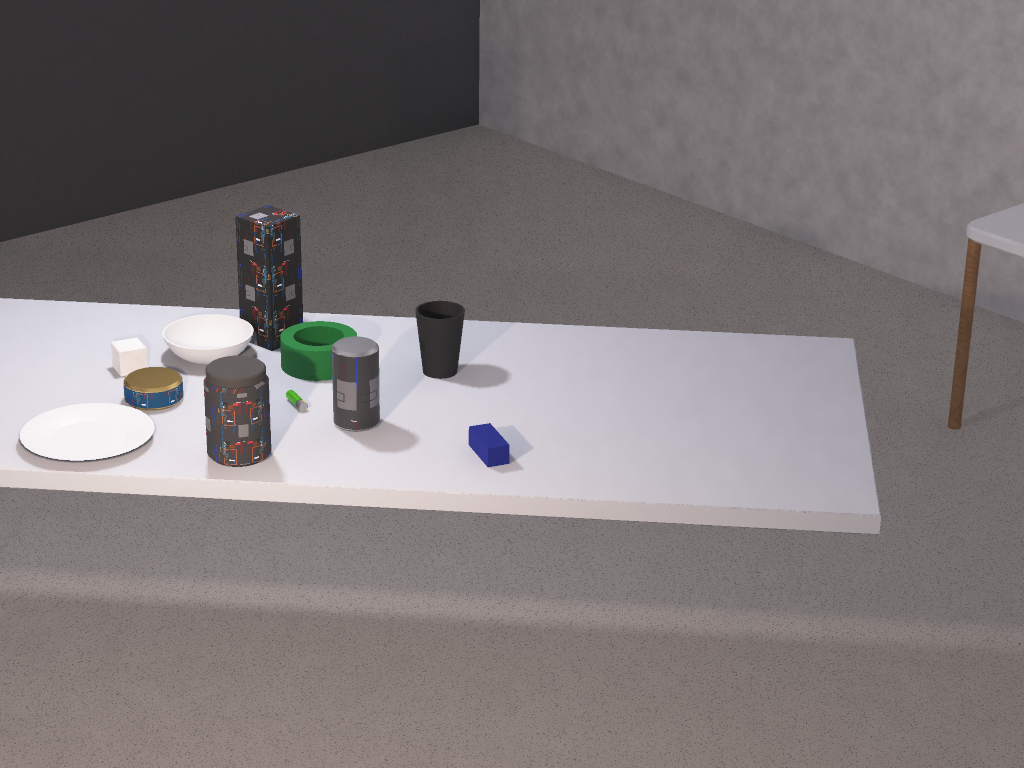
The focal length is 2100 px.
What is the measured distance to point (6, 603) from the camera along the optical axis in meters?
3.793

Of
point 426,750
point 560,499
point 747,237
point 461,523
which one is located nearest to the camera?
point 560,499

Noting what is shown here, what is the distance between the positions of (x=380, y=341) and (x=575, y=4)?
2.906 metres

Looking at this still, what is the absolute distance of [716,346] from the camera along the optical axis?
3273 mm

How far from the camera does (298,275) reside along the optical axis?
3229mm

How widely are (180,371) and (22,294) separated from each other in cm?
210.7

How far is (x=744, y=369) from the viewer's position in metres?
3.194

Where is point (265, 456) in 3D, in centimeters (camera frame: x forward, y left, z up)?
(288.3, 33.8, -9.9)

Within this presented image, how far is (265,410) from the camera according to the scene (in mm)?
2859

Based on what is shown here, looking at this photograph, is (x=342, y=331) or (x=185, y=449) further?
(x=342, y=331)

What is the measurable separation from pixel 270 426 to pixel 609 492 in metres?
0.476

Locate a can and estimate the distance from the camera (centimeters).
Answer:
(356, 384), 294.2 centimeters

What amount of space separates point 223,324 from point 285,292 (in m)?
0.116

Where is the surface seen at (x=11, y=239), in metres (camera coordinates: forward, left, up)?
(5.480, 1.305, 0.377)

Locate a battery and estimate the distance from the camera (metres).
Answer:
[297,400], 3.038 metres

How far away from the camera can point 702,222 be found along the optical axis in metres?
5.672

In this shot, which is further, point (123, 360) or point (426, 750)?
point (426, 750)

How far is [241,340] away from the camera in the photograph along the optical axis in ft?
10.583

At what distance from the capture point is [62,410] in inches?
117.99
